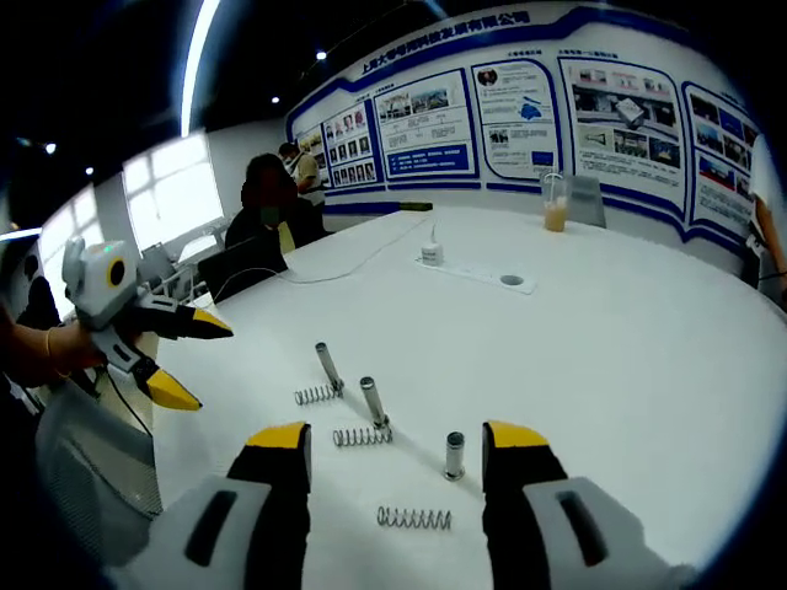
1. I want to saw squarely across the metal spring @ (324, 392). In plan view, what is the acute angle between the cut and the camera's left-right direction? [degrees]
81
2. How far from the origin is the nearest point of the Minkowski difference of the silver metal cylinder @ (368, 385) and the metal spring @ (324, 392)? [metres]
0.058
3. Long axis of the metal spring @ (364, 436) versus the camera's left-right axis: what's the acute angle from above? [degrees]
1
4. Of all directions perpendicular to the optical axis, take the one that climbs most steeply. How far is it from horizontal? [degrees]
62
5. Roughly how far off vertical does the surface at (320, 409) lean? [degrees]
90
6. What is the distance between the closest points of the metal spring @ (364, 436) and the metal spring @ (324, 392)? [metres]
0.048
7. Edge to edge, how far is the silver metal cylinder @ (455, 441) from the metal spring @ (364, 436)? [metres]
0.057
